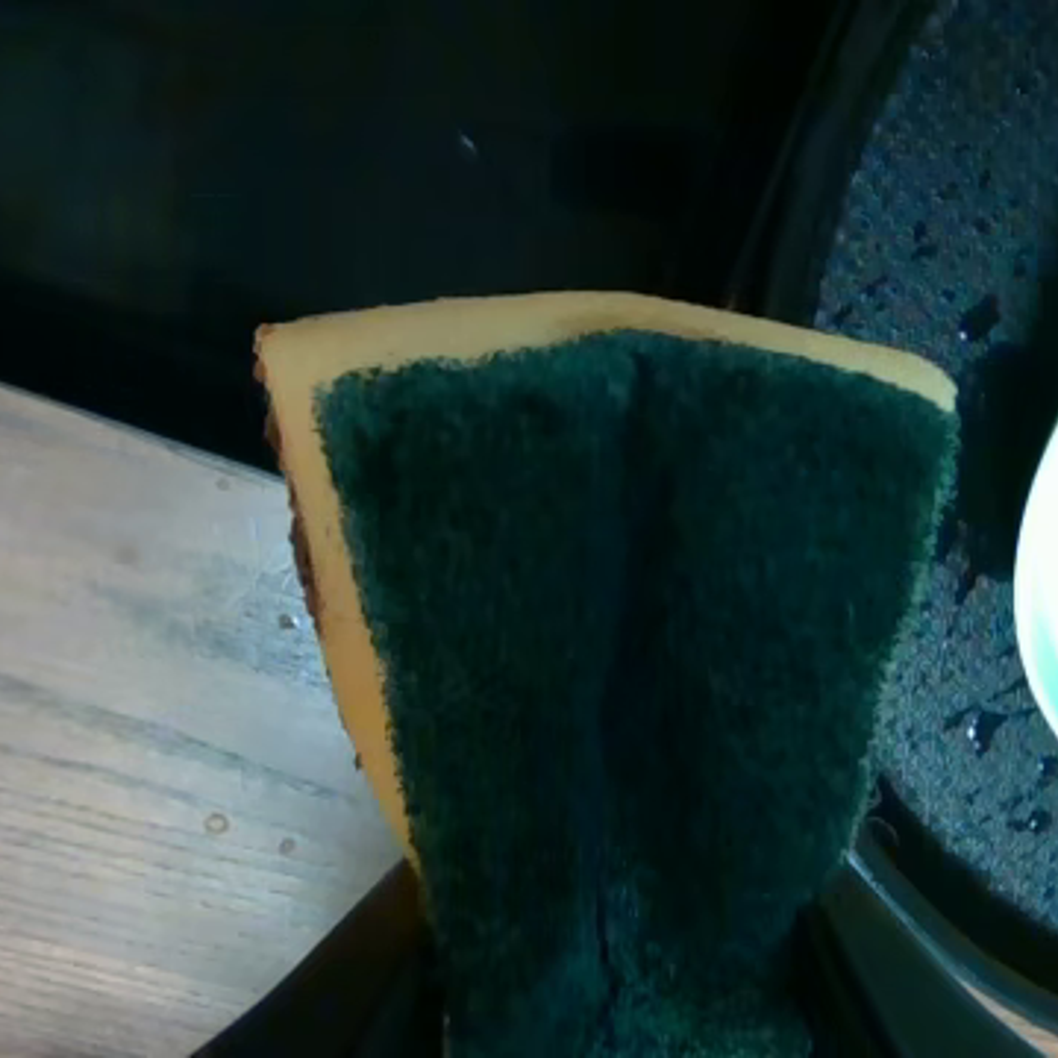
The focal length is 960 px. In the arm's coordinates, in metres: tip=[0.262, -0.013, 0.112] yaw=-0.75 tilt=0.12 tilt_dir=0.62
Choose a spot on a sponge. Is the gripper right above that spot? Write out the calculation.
Sponge: at (630, 648)
Going straight down, the gripper lands at: (611, 869)
Offset right in the picture ~ 0.001 m
Offset up in the picture ~ 0.034 m
Picture right, in the arm's axes = (cos(yaw), sin(yaw)) = (cos(-0.75), sin(-0.75)) = (0.732, -0.682)
Picture up, in the arm's axes = (-sin(yaw), cos(yaw)) = (0.682, 0.732)
Move = offset right * picture right + offset up * picture up = 0.001 * (0.732, -0.682) + 0.034 * (0.682, 0.732) = (0.024, 0.024) m
Target = tip + move = (0.262, -0.013) + (0.024, 0.024) = (0.286, 0.011) m
Length of the move = sqrt(0.024**2 + 0.024**2) = 0.034 m
Lined up (within 0.02 m)? 0.034 >= 0.02, so no
